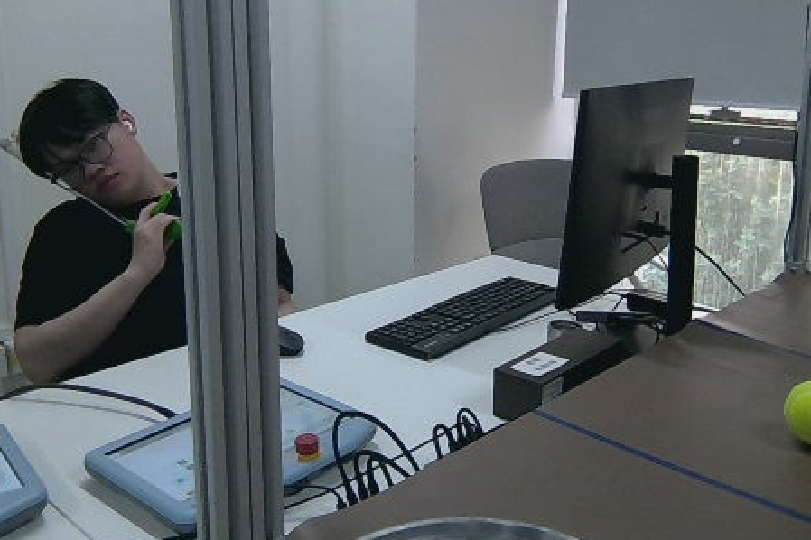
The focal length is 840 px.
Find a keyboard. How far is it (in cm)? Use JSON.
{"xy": [463, 316], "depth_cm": 150.7}
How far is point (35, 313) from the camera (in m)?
1.506
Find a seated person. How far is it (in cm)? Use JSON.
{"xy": [103, 279], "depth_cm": 154.3}
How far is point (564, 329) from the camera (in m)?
1.357
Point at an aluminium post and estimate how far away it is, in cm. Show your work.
Location: (230, 179)
Opposite edges: (180, 182), (274, 179)
Apparent span = √((274 - 180)² + (182 - 179)²) = 94 px
Physical span ≈ 6.6 cm
Distance = focal length × physical span / apparent span = 840 × 6.6 / 94 = 59.0 cm
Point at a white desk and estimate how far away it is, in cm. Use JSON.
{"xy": [385, 391], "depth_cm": 123.5}
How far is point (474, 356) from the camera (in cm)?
137.3
